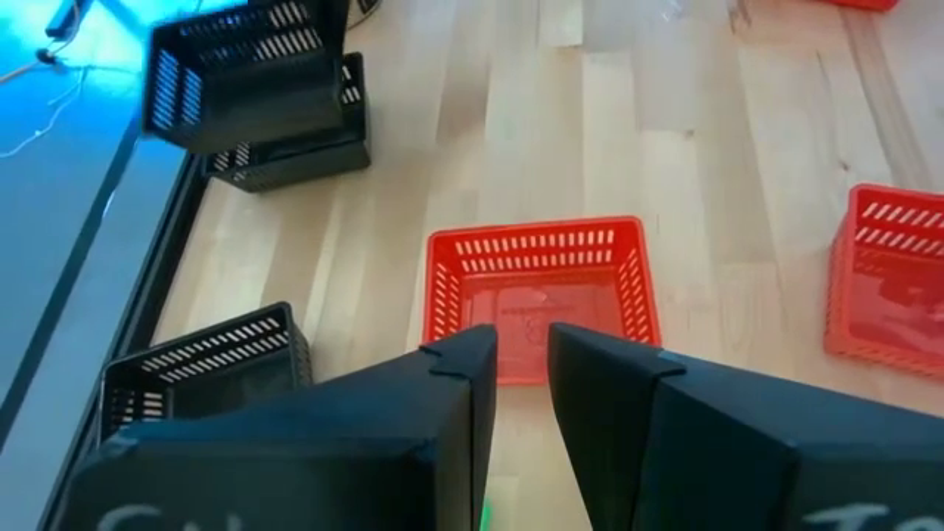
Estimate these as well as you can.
Measured from the fingertips in the gripper frame, the black basket near x=233, y=363 lies 21.1 centimetres to the left, 15.1 centimetres down and 24.5 centimetres forward.
The straight-line distance between the gripper tips and the red basket near x=519, y=278 is 27.8 centimetres.
